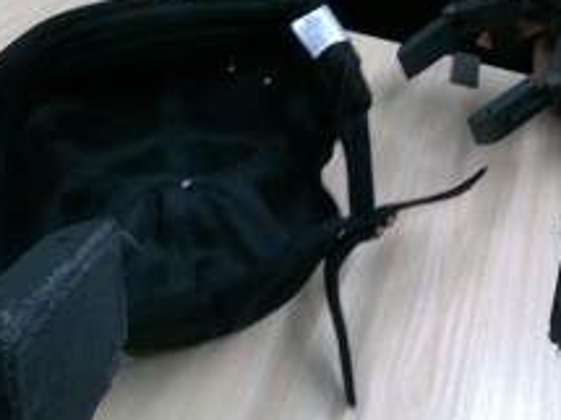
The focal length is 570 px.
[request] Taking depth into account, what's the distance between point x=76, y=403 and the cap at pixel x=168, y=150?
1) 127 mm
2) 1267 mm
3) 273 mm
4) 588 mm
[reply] 3
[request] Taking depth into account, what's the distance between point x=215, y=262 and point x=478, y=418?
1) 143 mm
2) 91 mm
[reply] 1
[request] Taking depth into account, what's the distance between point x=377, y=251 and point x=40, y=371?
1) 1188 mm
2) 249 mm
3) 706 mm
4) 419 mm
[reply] 2
